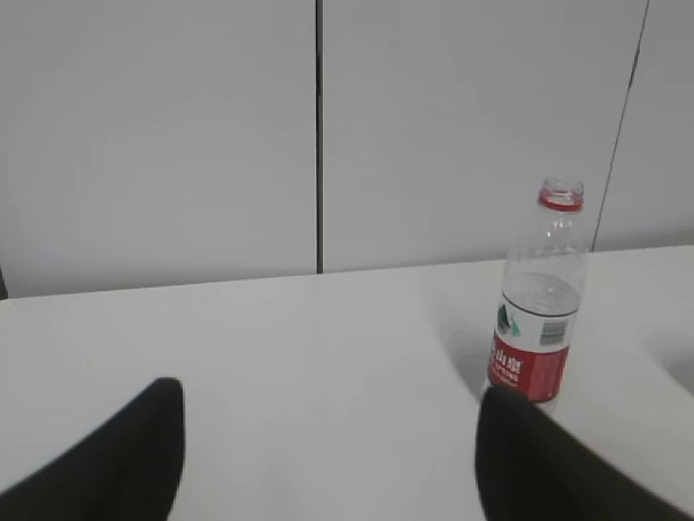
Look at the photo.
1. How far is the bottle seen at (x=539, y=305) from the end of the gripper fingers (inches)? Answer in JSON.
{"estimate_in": 12.9}
